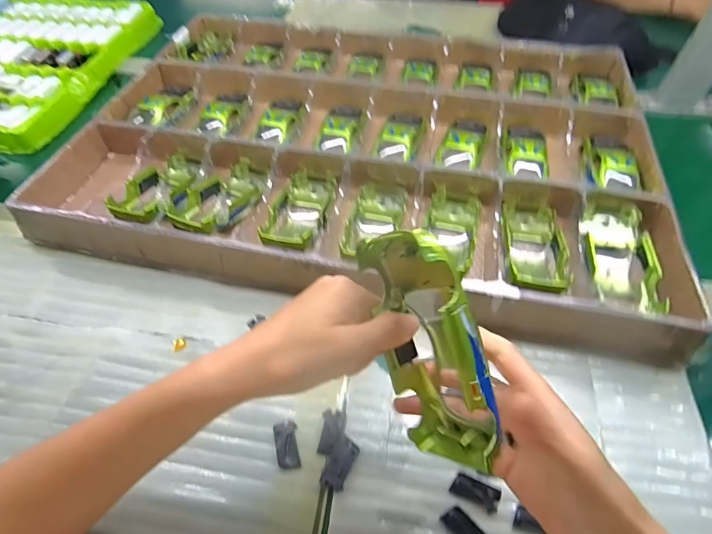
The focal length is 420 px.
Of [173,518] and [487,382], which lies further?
[173,518]

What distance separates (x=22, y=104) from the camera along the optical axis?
59.3 centimetres

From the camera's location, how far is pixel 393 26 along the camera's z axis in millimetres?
779

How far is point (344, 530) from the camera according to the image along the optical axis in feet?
0.96

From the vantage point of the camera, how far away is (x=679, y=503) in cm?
30.0

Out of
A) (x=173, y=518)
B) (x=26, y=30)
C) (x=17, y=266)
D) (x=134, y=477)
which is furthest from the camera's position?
(x=26, y=30)

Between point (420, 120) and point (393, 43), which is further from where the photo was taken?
point (393, 43)

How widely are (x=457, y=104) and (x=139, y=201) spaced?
398mm

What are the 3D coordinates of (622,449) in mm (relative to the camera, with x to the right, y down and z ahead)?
(200, 137, 322)

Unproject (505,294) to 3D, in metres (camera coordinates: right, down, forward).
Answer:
(0.122, 0.022, 0.347)

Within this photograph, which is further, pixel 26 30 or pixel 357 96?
pixel 26 30

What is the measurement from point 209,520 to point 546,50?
687mm

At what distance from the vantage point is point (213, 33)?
683 millimetres

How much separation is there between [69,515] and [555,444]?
0.26m

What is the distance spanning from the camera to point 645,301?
38.0cm

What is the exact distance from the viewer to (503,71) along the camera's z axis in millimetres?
607

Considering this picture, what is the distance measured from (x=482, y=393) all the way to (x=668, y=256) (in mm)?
295

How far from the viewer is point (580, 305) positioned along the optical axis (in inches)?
13.67

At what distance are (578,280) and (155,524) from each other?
399 mm

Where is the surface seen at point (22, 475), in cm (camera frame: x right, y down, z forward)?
(-17.9, 11.1, 22.0)

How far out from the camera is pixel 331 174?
481mm

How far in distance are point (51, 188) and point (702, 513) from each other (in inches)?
25.69

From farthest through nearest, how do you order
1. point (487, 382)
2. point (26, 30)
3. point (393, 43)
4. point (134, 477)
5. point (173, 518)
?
1. point (26, 30)
2. point (393, 43)
3. point (173, 518)
4. point (134, 477)
5. point (487, 382)
